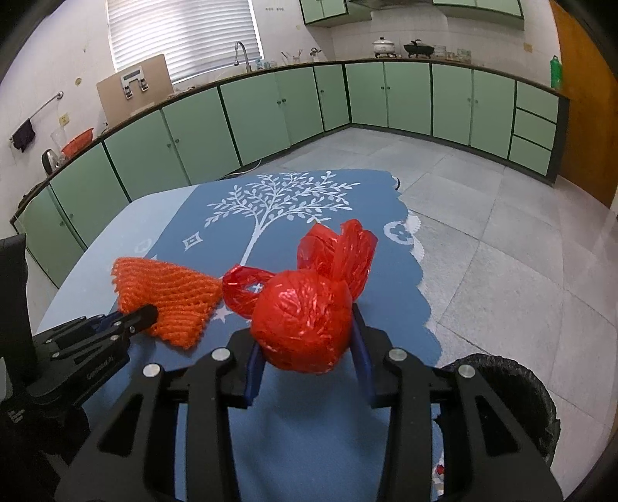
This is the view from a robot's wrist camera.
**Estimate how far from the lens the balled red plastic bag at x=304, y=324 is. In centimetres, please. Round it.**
9cm

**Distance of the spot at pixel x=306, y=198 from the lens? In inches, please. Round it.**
11in

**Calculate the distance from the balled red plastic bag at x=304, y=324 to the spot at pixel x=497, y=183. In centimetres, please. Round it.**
167cm

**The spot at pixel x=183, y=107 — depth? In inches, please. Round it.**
46in

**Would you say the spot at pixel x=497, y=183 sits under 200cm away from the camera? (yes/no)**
Yes

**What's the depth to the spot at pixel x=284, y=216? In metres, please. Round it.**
0.27m

